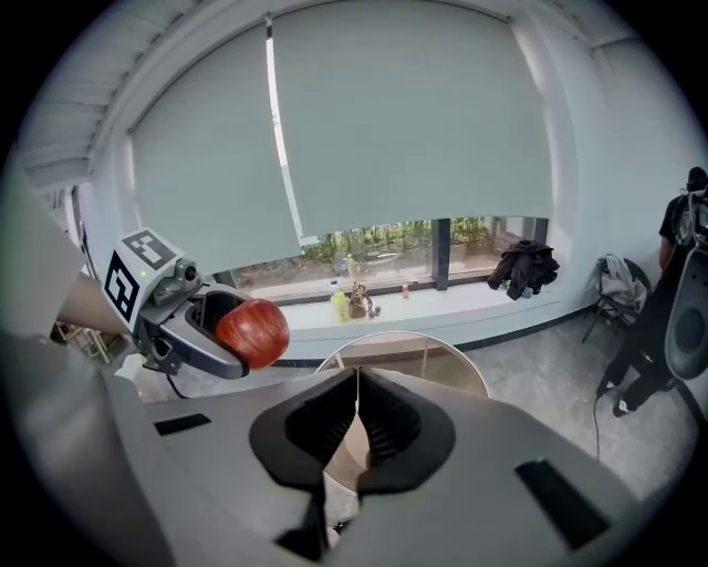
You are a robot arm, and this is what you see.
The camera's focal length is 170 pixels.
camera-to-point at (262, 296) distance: 143.1 cm.
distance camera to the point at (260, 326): 14.8 cm.
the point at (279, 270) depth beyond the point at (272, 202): 43.2 cm.
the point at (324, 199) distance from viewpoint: 89.7 cm.
